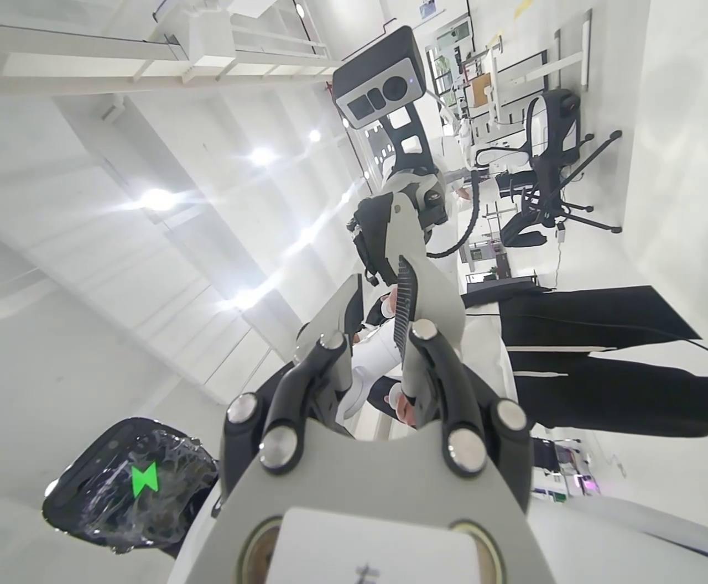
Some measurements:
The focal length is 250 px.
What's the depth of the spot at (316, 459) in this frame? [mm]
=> Approximately 58 millimetres.
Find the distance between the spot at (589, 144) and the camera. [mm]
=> Approximately 1960 millimetres.
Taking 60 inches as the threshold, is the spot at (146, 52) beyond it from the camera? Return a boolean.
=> True
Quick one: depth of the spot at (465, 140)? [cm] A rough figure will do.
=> Approximately 238 centimetres.
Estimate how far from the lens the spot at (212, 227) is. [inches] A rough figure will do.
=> Approximately 166 inches.
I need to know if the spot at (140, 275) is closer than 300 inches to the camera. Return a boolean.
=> True
